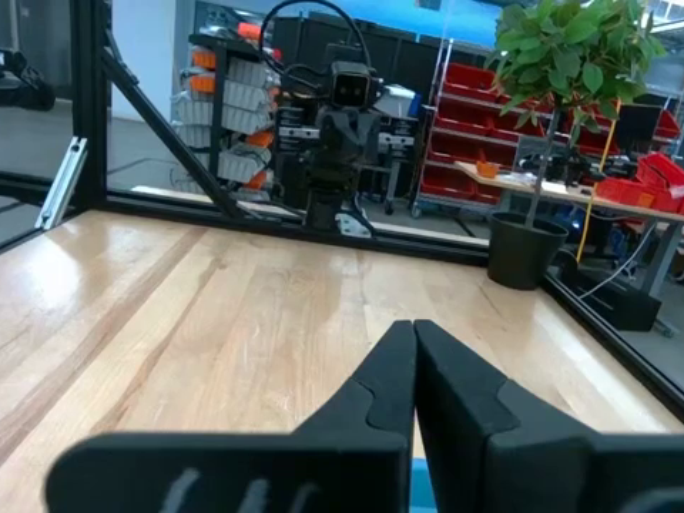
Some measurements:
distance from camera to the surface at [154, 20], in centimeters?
approx. 430.6 centimeters
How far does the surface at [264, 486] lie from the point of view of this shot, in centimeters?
approx. 3.6 centimeters
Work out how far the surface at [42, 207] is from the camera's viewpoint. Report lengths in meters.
approx. 0.690 meters
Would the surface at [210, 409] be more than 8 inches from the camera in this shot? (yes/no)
yes
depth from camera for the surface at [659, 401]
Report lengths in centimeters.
approx. 45.5 centimeters
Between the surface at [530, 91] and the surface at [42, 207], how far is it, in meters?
approx. 0.702 meters
